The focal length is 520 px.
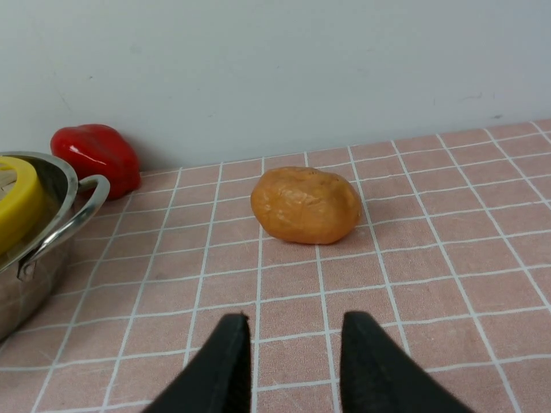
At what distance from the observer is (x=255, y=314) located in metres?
0.380

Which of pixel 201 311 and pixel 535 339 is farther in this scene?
pixel 201 311

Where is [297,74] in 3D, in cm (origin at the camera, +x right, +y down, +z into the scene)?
(2.3, -14.0, 55.3)

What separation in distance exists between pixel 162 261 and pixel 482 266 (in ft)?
0.858

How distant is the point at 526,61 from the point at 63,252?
47.8 centimetres

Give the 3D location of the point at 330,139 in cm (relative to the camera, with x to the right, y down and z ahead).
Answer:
(6.2, -7.6, 58.9)

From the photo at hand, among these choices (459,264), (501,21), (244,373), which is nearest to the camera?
(244,373)

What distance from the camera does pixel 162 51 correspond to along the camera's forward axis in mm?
549

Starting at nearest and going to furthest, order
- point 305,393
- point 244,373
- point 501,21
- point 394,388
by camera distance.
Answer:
point 394,388 → point 244,373 → point 305,393 → point 501,21

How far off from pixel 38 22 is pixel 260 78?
0.235 meters

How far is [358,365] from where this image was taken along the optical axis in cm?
9.6

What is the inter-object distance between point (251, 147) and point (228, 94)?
0.218ft

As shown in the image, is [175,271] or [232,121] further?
[232,121]

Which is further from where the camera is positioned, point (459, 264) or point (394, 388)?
point (459, 264)

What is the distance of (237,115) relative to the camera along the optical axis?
580 mm

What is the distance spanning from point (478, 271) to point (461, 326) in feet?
0.192

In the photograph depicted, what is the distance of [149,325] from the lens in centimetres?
38.8

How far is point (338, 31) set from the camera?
20.82 inches

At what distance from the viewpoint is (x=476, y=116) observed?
0.569 metres

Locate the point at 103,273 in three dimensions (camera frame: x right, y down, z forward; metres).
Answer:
(-0.151, 0.059, 0.457)

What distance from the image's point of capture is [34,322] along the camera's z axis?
0.414 meters

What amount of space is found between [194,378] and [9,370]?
1.140 ft

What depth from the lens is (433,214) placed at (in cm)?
44.6
